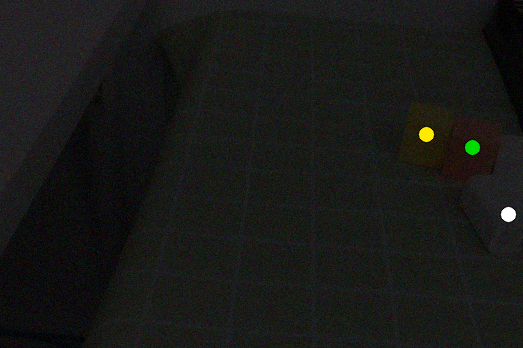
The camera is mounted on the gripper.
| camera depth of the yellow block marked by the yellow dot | 50.8cm |
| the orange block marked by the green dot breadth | 3.7cm |
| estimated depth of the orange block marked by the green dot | 49.4cm |
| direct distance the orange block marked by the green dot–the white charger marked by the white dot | 7.9cm |
